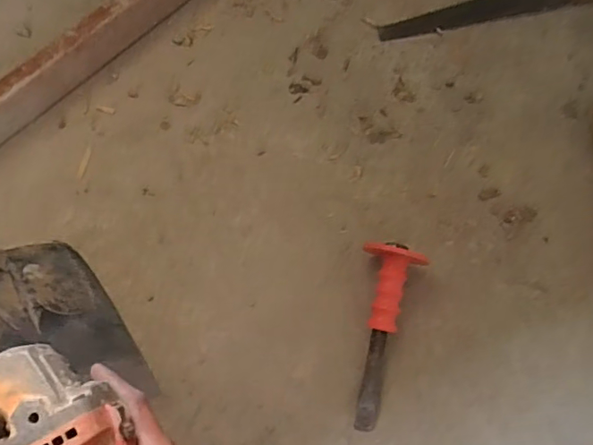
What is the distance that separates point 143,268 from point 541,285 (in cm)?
48.1

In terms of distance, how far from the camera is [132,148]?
665 millimetres

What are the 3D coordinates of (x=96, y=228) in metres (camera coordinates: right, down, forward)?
(-0.249, 0.007, 0.632)

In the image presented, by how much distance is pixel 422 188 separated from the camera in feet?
2.139

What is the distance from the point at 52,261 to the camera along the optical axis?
17.17 inches

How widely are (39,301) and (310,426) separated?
1.008 feet

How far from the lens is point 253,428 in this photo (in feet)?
1.840

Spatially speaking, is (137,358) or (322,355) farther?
(322,355)

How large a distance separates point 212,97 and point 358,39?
0.224 metres

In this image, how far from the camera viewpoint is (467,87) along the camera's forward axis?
69.8cm

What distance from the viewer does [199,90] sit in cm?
69.4

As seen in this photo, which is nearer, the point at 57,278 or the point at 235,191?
the point at 57,278

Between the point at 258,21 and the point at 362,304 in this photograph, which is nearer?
the point at 362,304

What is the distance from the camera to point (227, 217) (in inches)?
24.84

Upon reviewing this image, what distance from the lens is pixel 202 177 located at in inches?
25.59

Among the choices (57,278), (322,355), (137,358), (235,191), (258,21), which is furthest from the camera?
(258,21)

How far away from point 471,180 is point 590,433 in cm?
31.6

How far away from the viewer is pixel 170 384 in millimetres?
569

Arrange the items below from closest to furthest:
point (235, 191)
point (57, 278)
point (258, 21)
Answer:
point (57, 278), point (235, 191), point (258, 21)

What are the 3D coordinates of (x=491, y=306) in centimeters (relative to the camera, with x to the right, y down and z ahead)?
(23.2, 10.0, 61.0)

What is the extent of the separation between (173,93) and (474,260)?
0.449 m

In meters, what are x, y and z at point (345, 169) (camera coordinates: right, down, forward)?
(0.063, -0.069, 0.656)

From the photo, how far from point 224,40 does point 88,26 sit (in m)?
0.181
